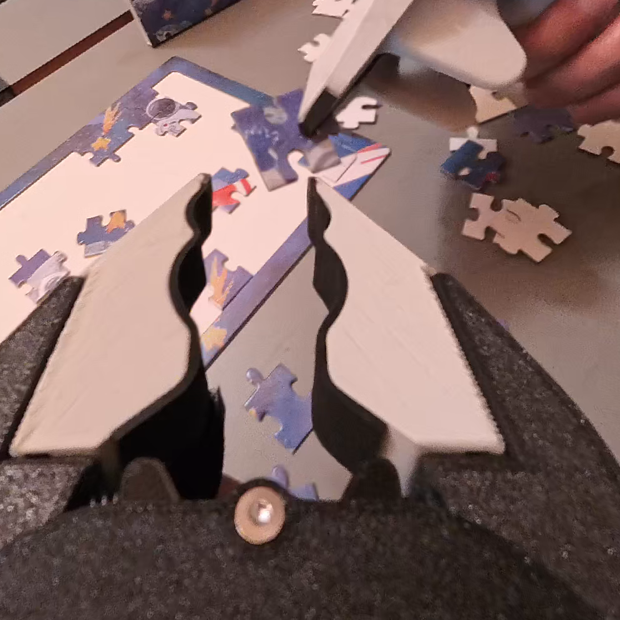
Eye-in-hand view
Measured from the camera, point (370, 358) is 0.080 meters away.
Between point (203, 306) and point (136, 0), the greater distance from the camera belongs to point (136, 0).
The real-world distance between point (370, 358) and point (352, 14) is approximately 0.120 meters.
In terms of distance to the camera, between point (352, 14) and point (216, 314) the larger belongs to point (216, 314).
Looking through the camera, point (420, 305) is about 0.090 meters away.
